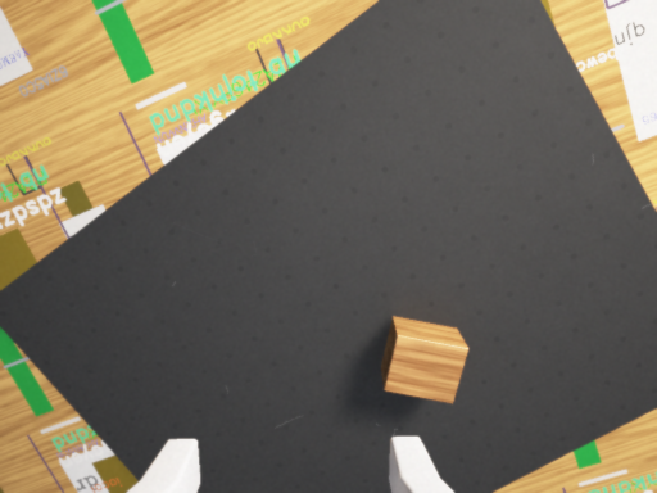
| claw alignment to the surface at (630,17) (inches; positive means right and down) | +7.2, -6.8 |
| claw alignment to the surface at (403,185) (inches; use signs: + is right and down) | +2.3, -3.1 |
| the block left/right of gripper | right |
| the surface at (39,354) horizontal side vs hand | left |
